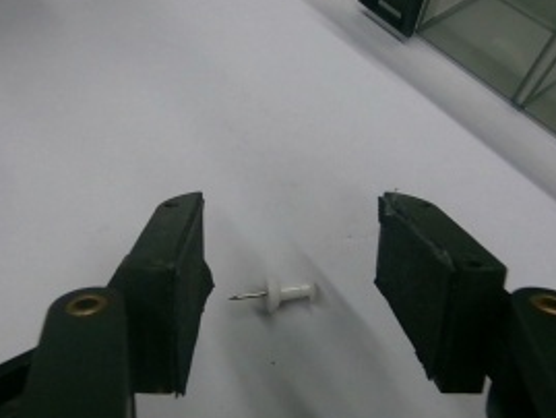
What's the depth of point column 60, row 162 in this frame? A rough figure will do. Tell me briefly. Estimated at 14 centimetres.
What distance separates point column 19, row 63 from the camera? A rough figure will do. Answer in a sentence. The depth is 17 centimetres.
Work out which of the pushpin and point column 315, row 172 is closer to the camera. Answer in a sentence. The pushpin is closer to the camera.
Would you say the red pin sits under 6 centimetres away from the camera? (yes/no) I can't see the red pin here.
